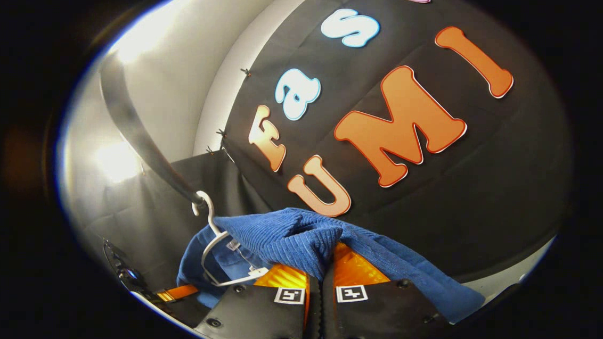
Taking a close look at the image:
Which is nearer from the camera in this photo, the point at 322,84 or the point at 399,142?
the point at 399,142

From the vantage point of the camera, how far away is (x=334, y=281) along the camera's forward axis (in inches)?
3.22

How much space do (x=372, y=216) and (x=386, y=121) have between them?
424mm

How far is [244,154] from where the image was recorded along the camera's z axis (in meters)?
1.062

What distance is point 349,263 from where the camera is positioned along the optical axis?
0.099 meters

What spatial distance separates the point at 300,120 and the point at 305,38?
17.70 inches

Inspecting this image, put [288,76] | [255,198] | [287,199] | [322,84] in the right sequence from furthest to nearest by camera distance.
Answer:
[255,198]
[287,199]
[288,76]
[322,84]

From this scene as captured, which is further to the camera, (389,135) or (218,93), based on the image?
(218,93)

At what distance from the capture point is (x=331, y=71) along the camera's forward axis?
52.2 centimetres

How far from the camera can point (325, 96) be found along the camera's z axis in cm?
57.5

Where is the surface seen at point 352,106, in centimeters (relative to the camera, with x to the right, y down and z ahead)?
(16.7, -24.1, 51.6)

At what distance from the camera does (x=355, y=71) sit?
0.464 meters

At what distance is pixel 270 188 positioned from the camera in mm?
964

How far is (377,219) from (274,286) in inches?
25.44

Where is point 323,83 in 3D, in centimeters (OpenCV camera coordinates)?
(7.4, -36.8, 56.3)

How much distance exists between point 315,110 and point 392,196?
0.464m

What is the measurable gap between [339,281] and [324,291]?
0.042 ft

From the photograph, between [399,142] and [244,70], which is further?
[244,70]

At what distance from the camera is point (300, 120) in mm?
689

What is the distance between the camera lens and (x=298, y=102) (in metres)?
0.671

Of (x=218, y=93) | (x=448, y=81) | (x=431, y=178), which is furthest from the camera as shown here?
(x=218, y=93)

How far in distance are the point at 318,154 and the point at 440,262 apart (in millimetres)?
835

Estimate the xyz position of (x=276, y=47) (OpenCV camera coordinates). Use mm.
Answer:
(-151, -716, 663)
